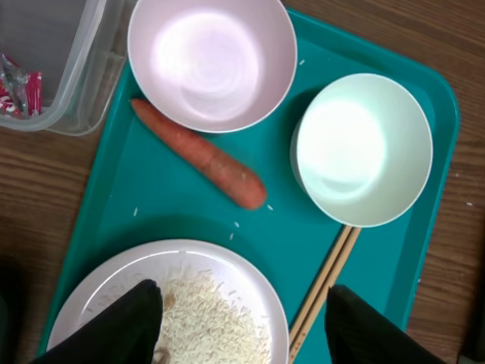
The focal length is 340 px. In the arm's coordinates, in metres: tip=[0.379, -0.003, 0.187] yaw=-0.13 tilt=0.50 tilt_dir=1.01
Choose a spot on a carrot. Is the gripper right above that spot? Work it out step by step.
Carrot: at (231, 176)
Spot straight below the gripper: (192, 218)
Gap right in the picture ≈ 0.028 m
Gap up in the picture ≈ 0.035 m
Picture right, in the arm's axes = (cos(yaw), sin(yaw)) = (cos(-0.13), sin(-0.13)) = (0.992, -0.130)
Picture up, in the arm's axes = (-sin(yaw), cos(yaw)) = (0.130, 0.992)
Move = gap right × picture right + gap up × picture up = 0.028 × (0.992, -0.130) + 0.035 × (0.130, 0.992) = (0.032, 0.031) m
New position = tip + move = (0.379, -0.003) + (0.032, 0.031) = (0.411, 0.028) m
Length of the move = √(0.032² + 0.031²) = 0.045 m
Lined up (within 0.02 m)? 0.045 ≥ 0.02, so no
